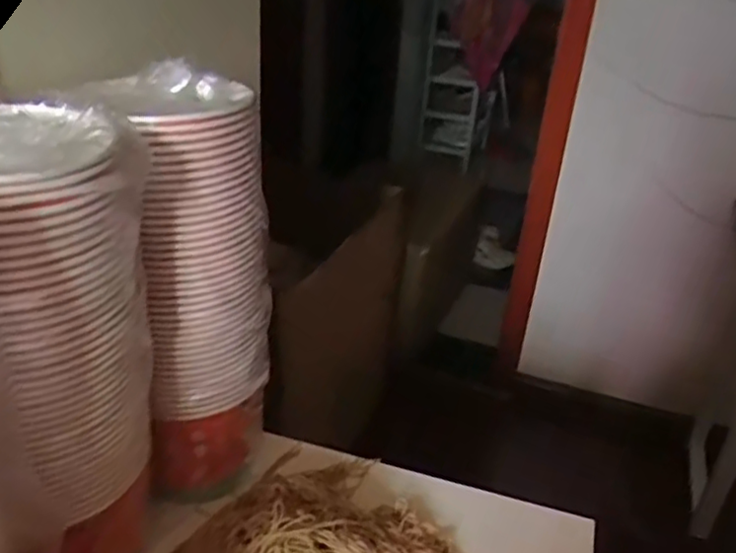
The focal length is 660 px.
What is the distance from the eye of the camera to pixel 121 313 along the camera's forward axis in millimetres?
488

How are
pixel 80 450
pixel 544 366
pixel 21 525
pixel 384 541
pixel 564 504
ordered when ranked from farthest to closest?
pixel 564 504 → pixel 544 366 → pixel 384 541 → pixel 80 450 → pixel 21 525

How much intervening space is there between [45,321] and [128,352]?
78 mm

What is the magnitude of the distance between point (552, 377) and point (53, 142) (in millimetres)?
1906

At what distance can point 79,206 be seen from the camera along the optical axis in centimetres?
42.5

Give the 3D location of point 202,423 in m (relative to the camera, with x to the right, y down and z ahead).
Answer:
(-0.167, 0.148, 0.670)

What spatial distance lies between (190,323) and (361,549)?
0.26 m

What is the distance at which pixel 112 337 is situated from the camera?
0.49 meters

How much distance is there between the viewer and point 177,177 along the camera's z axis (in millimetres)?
535

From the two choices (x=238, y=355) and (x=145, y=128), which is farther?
(x=238, y=355)

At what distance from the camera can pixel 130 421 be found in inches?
21.29

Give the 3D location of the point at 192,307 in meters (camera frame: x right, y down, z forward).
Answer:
(-0.158, 0.028, 0.596)

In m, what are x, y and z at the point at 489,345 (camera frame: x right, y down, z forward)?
(0.422, 0.238, 2.294)

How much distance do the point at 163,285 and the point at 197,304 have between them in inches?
1.37

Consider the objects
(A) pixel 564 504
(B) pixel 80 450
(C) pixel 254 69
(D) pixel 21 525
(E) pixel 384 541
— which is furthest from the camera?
(A) pixel 564 504

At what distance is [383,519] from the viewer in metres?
0.68

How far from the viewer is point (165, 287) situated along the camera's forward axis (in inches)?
22.99

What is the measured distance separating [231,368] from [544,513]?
393mm

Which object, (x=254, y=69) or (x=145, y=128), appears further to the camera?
(x=254, y=69)

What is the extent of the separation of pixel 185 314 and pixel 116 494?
0.16 m

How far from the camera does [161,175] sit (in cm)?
53.2

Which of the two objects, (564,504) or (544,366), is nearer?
(544,366)

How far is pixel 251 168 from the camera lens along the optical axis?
56.5 cm
